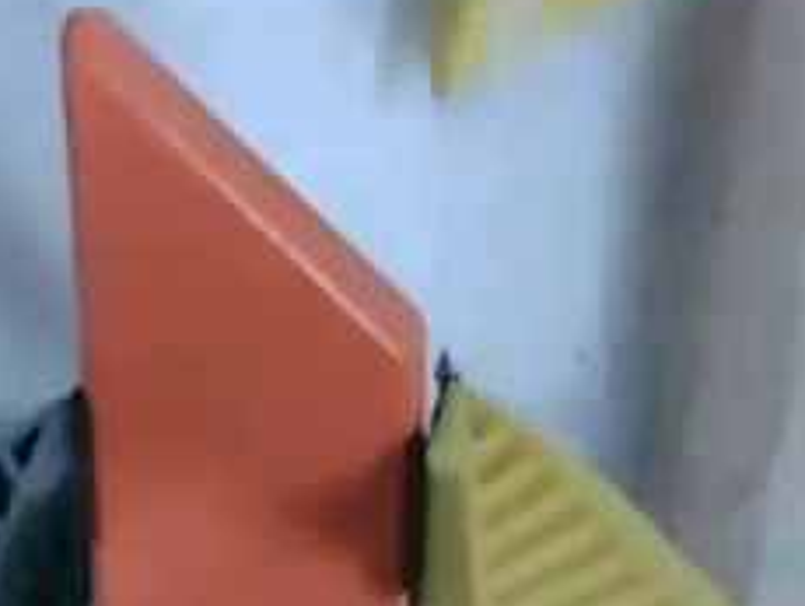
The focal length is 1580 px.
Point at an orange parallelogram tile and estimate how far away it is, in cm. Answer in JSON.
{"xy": [250, 352], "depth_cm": 11.3}
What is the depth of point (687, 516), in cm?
16.1
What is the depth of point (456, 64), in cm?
13.8
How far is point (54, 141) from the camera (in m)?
0.150
